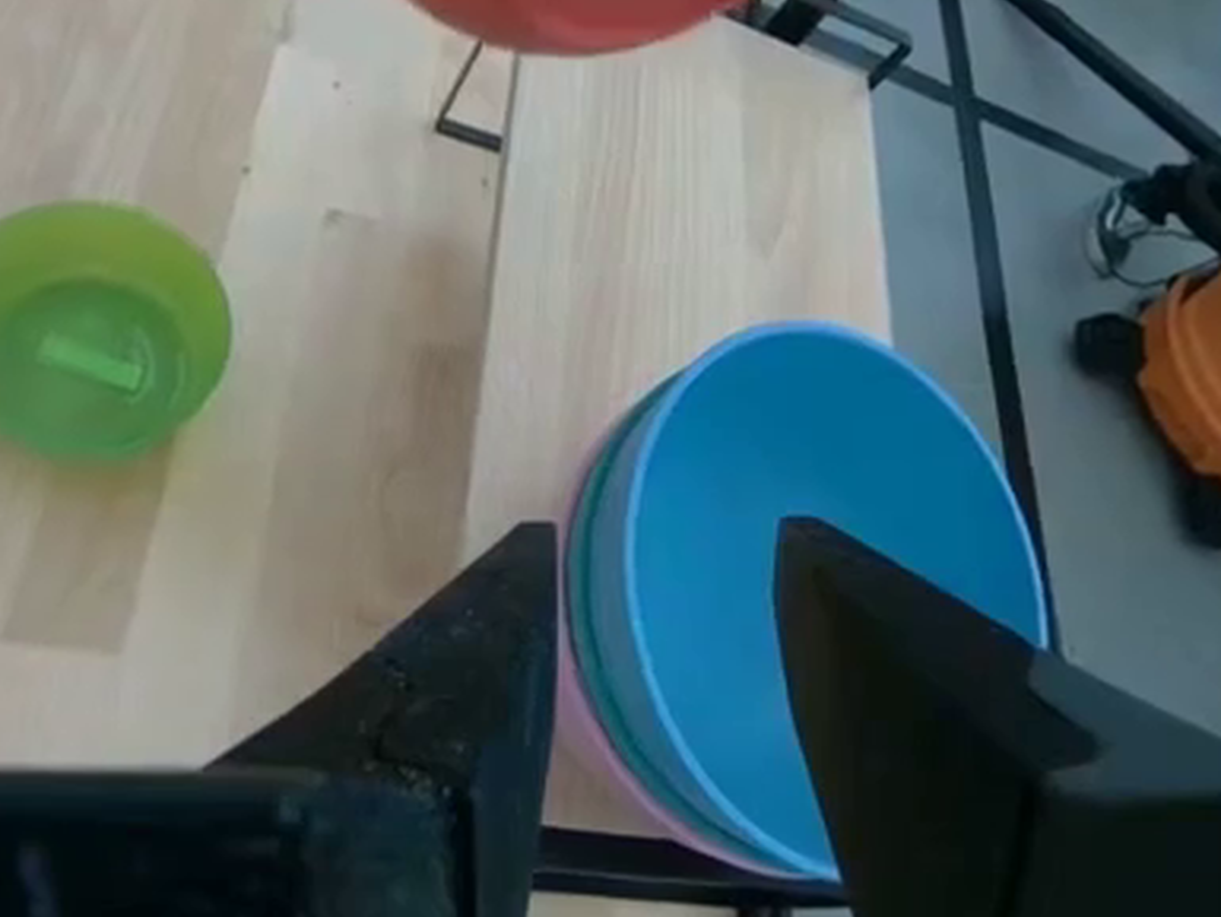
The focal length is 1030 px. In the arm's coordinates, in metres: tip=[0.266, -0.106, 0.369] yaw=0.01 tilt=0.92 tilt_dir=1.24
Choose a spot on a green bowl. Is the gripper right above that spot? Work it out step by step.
Green bowl: pixel (84, 325)
Spot straight below the gripper: (211, 840)
Offset right in the picture ≈ -0.091 m
Offset up in the picture ≈ 0.216 m
Picture right, in the arm's axes = (cos(yaw), sin(yaw)) = (cos(0.01), sin(0.01)) = (1.000, 0.010)
Picture up, in the arm's axes = (-sin(yaw), cos(yaw)) = (-0.010, 1.000)
Move = offset right × picture right + offset up × picture up = -0.091 × (1.000, 0.010) + 0.216 × (-0.010, 1.000) = (-0.093, 0.215) m
Goal = tip + move = (0.266, -0.106) + (-0.093, 0.215) = (0.173, 0.109) m
Length of the move = √((-0.093)² + 0.215²) = 0.234 m
Lined up (within 0.02 m)? 0.234 ≥ 0.02, so no
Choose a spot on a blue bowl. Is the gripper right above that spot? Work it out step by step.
Blue bowl: pixel (800, 426)
Spot straight below the gripper: (211, 840)
Offset right in the picture ≈ 0.141 m
Offset up in the picture ≈ 0.113 m
Picture right, in the arm's axes = (cos(yaw), sin(yaw)) = (cos(0.01), sin(0.01)) = (1.000, 0.010)
Picture up, in the arm's axes = (-sin(yaw), cos(yaw)) = (-0.010, 1.000)
Move = offset right × picture right + offset up × picture up = 0.141 × (1.000, 0.010) + 0.113 × (-0.010, 1.000) = (0.140, 0.114) m
Goal = tip + move = (0.266, -0.106) + (0.140, 0.114) = (0.406, 0.008) m
Length of the move = √(0.140² + 0.114²) = 0.181 m
Lined up (within 0.02 m)? 0.181 ≥ 0.02, so no
